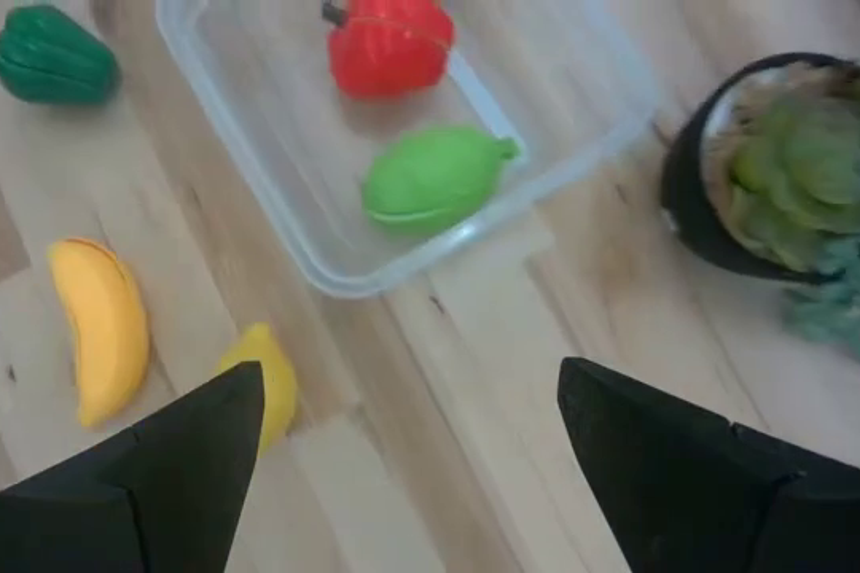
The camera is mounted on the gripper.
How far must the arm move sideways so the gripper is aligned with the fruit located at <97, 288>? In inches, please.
5.6in to the left
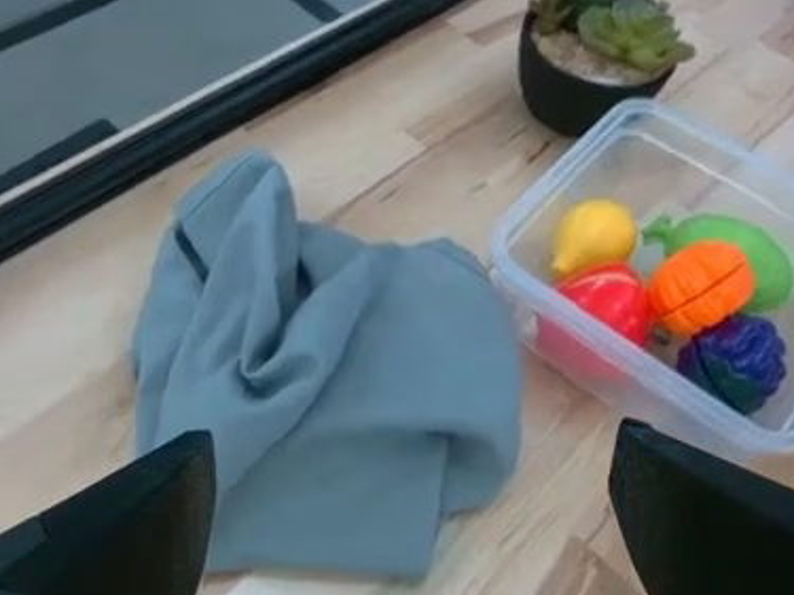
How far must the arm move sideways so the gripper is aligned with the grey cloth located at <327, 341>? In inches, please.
0.7in to the left
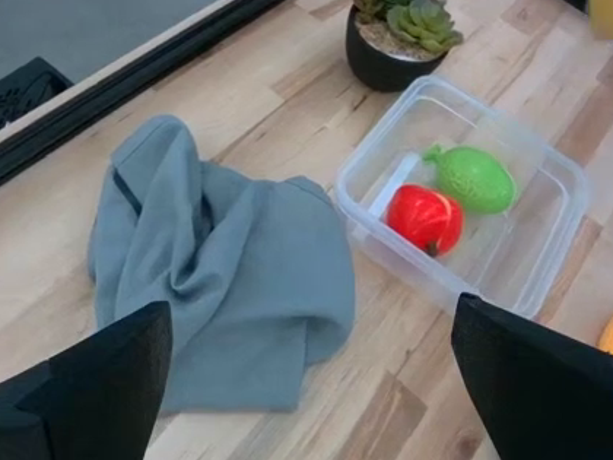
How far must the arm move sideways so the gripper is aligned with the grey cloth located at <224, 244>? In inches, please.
1.5in to the left
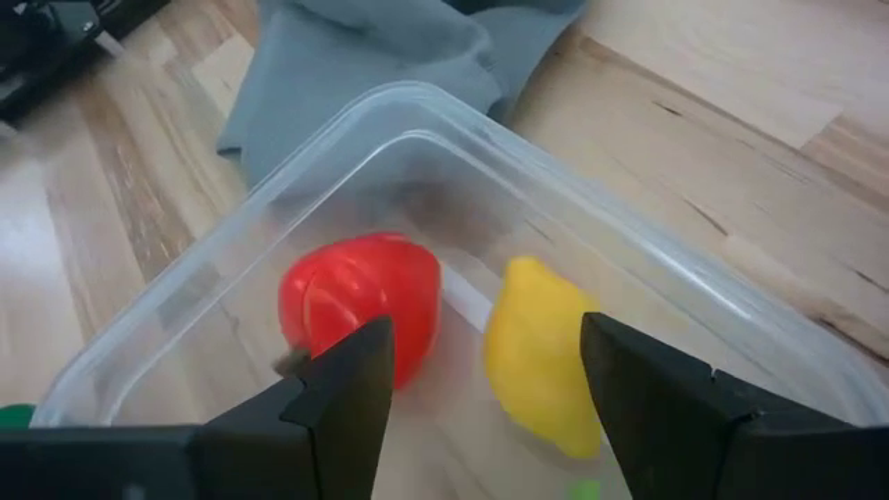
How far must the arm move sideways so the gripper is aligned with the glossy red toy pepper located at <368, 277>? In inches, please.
1.4in to the left
